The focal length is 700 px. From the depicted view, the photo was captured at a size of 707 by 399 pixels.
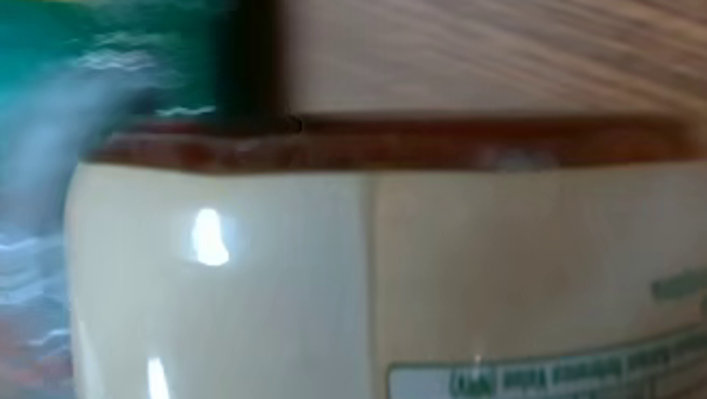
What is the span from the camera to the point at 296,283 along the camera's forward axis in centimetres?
4.5

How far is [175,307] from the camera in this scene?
5.0 cm

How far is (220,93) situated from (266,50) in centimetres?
1.5

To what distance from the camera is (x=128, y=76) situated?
0.537 ft

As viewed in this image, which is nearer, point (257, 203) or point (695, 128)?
point (257, 203)

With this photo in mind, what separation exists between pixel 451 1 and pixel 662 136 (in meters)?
0.045

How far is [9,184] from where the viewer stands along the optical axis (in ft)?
0.683

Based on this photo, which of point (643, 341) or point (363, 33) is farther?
point (363, 33)

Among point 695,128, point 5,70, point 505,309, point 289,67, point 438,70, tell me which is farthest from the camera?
point 5,70

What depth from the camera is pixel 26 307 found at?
0.228 m

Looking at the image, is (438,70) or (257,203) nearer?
(257,203)

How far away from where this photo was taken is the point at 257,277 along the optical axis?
0.046m

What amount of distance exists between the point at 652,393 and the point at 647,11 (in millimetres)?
78

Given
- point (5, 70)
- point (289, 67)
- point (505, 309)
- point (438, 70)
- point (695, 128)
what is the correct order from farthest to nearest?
point (5, 70) > point (289, 67) > point (438, 70) > point (695, 128) > point (505, 309)

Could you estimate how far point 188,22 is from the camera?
0.149 m

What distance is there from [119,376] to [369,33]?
0.332 ft

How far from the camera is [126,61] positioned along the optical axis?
0.163 m

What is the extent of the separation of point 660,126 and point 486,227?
0.083m

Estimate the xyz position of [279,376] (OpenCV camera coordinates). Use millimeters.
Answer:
(-5, 12, 47)

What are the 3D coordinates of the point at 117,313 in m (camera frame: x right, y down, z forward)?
(-0.018, 0.009, 0.054)

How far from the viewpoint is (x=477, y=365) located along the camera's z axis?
0.148ft

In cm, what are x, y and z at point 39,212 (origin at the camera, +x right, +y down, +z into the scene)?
(-8.7, 0.4, 20.3)
